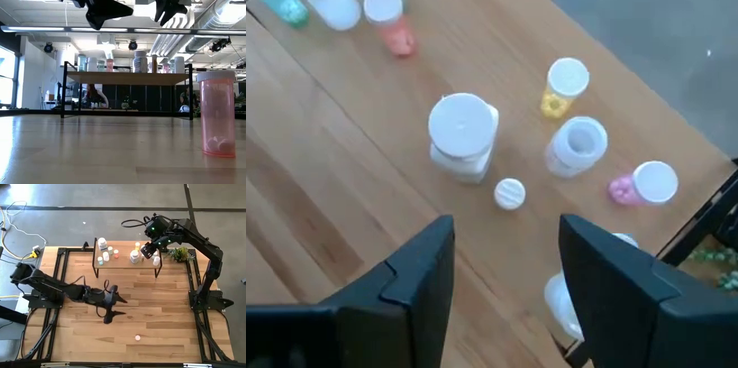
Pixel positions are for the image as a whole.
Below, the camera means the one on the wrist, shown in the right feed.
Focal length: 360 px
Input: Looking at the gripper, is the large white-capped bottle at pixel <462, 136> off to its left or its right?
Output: left
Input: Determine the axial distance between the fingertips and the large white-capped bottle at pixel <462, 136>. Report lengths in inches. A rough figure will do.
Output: roughly 4 in
